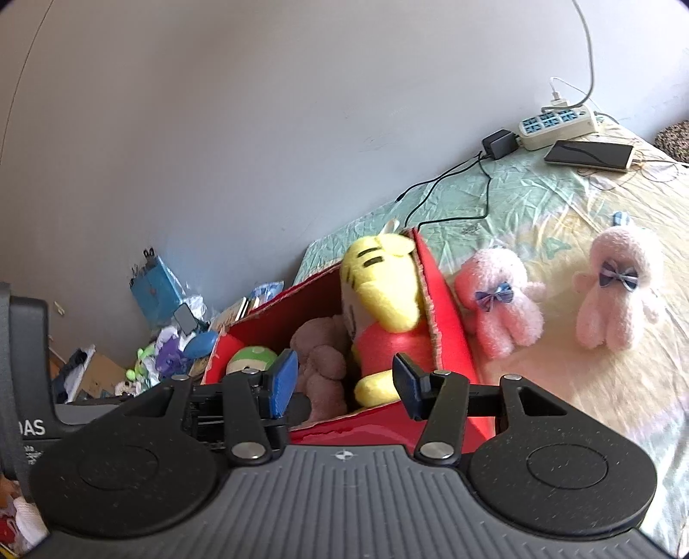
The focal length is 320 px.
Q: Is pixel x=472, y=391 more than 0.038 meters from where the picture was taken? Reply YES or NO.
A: YES
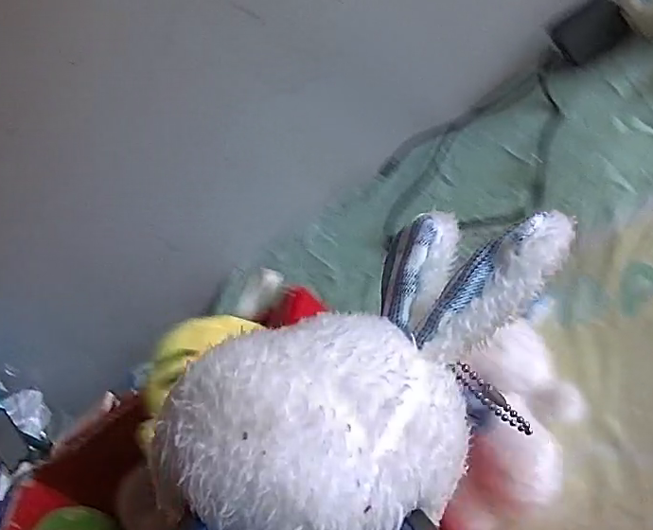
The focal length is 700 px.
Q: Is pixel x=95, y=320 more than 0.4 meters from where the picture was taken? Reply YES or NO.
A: YES
